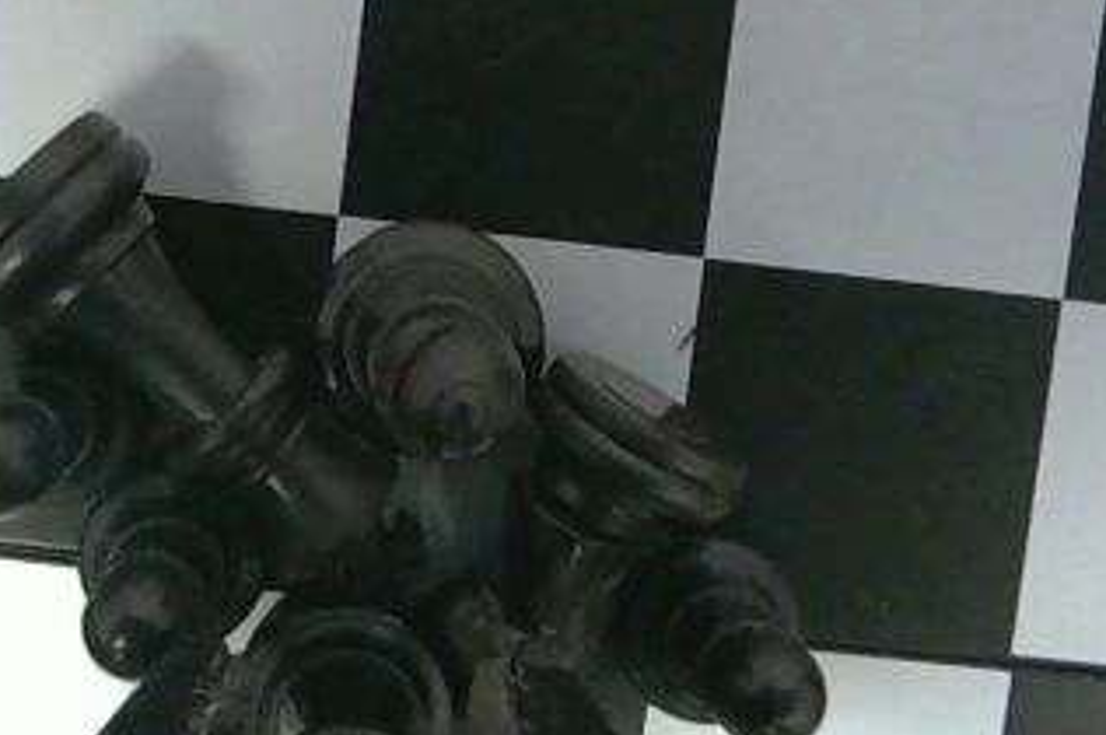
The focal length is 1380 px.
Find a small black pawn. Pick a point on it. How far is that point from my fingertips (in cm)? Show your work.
Where the fingertips would meet: at (380, 698), depth ≈ 9.6 cm
Small black pawn: at (435, 334), depth ≈ 9.2 cm
Ahead = object depth − fingertip depth = 9.2 − 9.6 = -0.4 cm
Right of the fingertips ≈ 0.4 cm
Down from the fingertips ≈ -2.6 cm
Distance = √(ahead² + right² + down²) = √((-0.4)² + 0.4² + (-2.6)²) = 2.7 cm
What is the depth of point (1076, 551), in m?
0.119
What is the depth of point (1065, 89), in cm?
11.7
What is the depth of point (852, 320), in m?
0.118
